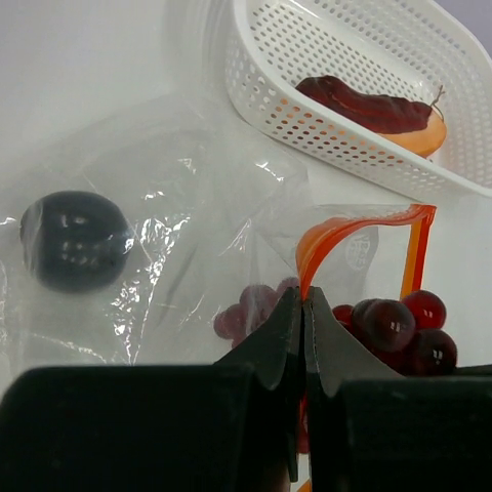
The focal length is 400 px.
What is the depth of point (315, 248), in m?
0.134
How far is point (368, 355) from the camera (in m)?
0.082
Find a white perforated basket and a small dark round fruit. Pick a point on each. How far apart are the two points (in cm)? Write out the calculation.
White perforated basket: pixel (401, 48), depth ~ 51.2 cm
Small dark round fruit: pixel (75, 233), depth ~ 23.8 cm
Gap in the image plane ~ 36.2 cm
Depth gap = 51.2 - 23.8 = 27.4 cm
Straight-line distance = sqrt(gap in the image plane**2 + depth gap**2) = sqrt(36.2**2 + 27.4**2) = 45.4 cm
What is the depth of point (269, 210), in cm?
36.2
